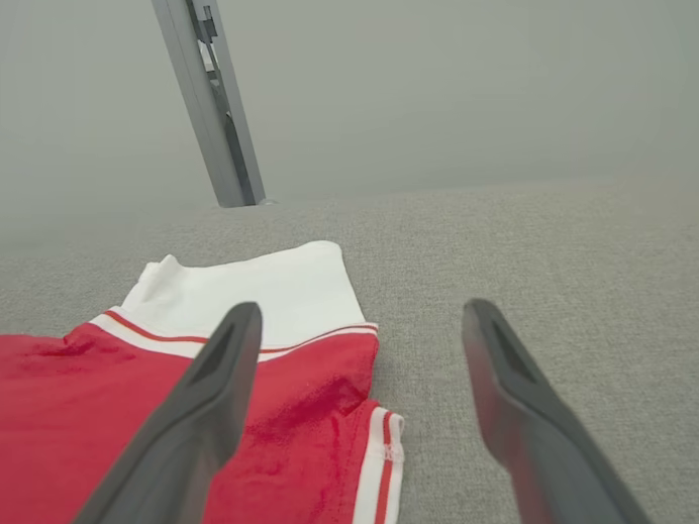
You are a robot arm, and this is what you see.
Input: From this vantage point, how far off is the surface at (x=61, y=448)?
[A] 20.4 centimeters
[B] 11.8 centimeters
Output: [A]
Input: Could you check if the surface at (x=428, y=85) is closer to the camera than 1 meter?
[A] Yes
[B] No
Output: [A]
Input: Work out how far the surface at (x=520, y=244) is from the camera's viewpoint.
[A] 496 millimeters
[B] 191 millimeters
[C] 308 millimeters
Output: [C]
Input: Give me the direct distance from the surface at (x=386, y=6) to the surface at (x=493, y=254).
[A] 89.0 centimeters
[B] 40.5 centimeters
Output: [B]
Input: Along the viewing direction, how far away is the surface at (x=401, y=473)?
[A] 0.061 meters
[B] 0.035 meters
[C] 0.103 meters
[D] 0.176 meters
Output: [D]
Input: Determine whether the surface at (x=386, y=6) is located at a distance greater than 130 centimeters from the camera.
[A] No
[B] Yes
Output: [A]
